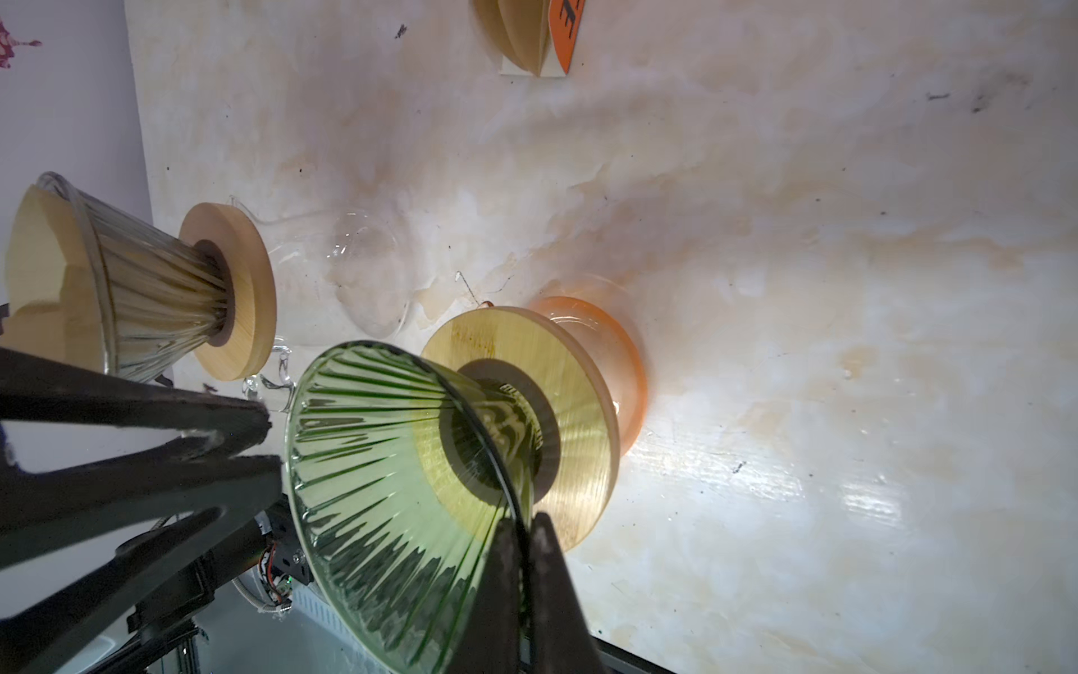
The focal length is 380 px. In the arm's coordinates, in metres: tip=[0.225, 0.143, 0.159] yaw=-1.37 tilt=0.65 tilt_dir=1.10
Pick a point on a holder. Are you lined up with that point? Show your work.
Holder: at (537, 34)
Spot straight below the gripper: (592, 456)
Error right in the picture ≈ -0.056 m
Error up in the picture ≈ 0.186 m
Picture right, in the arm's axes = (cos(yaw), sin(yaw)) = (cos(-1.37), sin(-1.37)) = (0.199, -0.980)
Picture up, in the arm's axes = (-sin(yaw), cos(yaw)) = (0.980, 0.199)
Move = error right × picture right + error up × picture up = -0.056 × (0.199, -0.980) + 0.186 × (0.980, 0.199) = (0.171, 0.092) m
Target = tip + move = (0.225, 0.143) + (0.171, 0.092) = (0.396, 0.235) m
Length of the move = √(0.171² + 0.092²) = 0.194 m
Lined up (within 0.02 m)? 0.194 ≥ 0.02, so no
